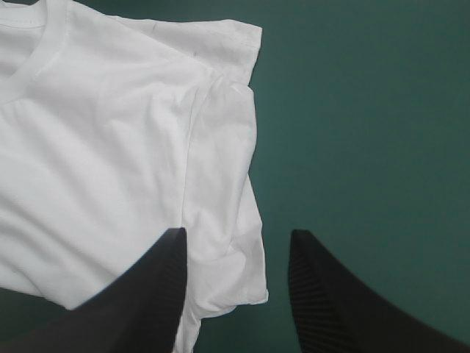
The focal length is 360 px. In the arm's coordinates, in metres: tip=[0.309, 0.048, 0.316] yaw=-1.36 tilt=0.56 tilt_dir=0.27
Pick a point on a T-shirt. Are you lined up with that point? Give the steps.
T-shirt: at (128, 135)
Spot straight below the gripper: (242, 238)
Gap right in the picture ≈ -0.116 m
Gap up in the picture ≈ 0.099 m
Picture right, in the arm's axes = (cos(yaw), sin(yaw)) = (cos(-1.36), sin(-1.36)) = (0.209, -0.978)
Picture up, in the arm's axes = (-sin(yaw), cos(yaw)) = (0.978, 0.209)
Move = gap right × picture right + gap up × picture up = -0.116 × (0.209, -0.978) + 0.099 × (0.978, 0.209) = (0.073, 0.134) m
New position = tip + move = (0.309, 0.048) + (0.073, 0.134) = (0.382, 0.182) m
Distance to move = √(0.073² + 0.134²) = 0.153 m
Lined up (within 0.02 m)? 0.153 ≥ 0.02, so no
